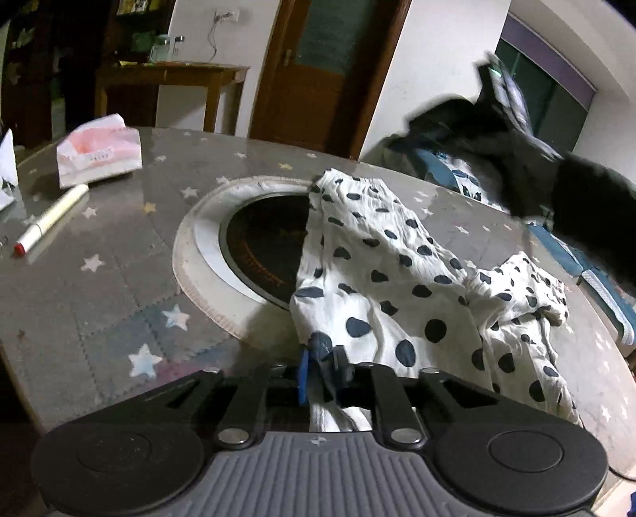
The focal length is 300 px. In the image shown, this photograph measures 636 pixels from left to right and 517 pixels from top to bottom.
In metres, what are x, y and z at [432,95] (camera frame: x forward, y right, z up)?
(1.816, 0.861, 1.407)

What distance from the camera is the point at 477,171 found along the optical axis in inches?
10.62

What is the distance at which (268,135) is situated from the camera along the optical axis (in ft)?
7.19

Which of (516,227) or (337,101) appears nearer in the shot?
(516,227)

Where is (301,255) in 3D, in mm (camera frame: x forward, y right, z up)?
(297, -19, 24)

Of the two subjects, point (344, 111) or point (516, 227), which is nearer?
point (516, 227)

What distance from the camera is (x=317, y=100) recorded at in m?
2.06

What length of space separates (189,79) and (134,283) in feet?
4.68

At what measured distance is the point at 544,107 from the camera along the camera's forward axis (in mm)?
2237

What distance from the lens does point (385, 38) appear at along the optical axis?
1572 mm

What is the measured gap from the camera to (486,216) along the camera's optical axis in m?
0.60

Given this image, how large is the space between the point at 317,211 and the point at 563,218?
0.28 metres

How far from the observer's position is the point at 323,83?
1.97m

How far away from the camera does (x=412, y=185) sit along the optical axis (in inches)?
22.77

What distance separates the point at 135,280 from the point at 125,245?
0.171ft

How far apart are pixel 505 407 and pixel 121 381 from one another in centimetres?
19.5

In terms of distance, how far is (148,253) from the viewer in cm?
23.4

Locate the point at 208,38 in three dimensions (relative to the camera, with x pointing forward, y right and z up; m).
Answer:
(1.485, -0.809, 1.747)

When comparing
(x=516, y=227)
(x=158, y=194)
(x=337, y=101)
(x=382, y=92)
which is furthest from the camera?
(x=337, y=101)

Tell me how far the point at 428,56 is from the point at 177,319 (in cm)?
237.4

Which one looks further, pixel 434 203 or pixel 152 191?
pixel 434 203

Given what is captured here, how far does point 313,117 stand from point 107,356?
2.42m

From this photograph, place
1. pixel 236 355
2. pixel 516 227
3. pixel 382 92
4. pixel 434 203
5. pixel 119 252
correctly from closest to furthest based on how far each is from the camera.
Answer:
1. pixel 236 355
2. pixel 119 252
3. pixel 434 203
4. pixel 516 227
5. pixel 382 92
